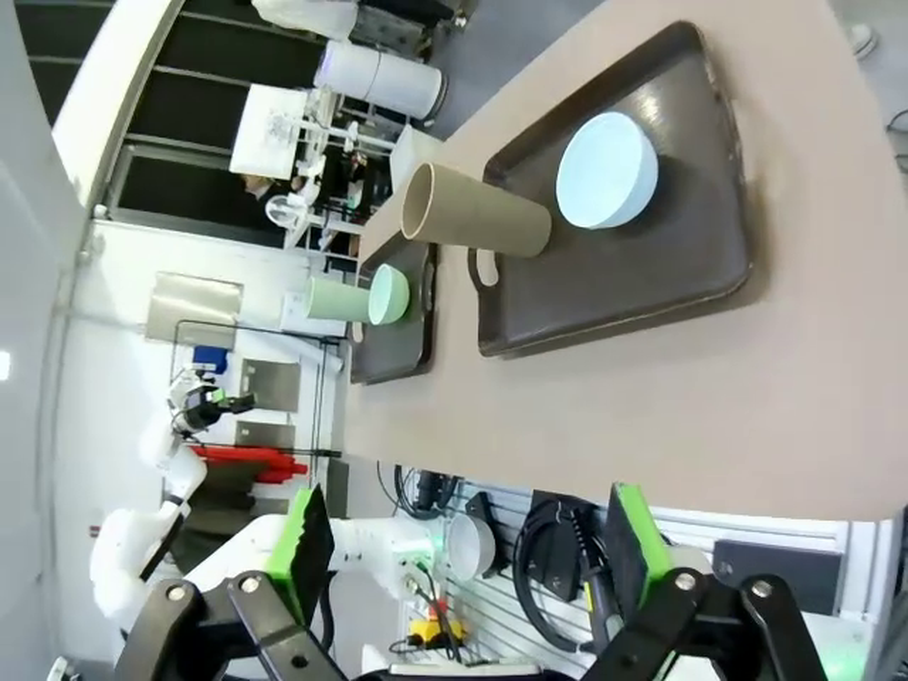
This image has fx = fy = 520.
(1) Which direction, right or left, gets the cup over to the light blue bowl at pixel 610,162?
Solution: right
(2) To get the tray at pixel 644,273 onto the light blue bowl at pixel 610,162, is the required image direction down or up?
Solution: up
(3) The tray at pixel 644,273 is fixed in place; which horizontal direction should the cup be shifted to reach it?
Solution: right
(4) Based on the image, is the cup less than 4 cm across?
Solution: no
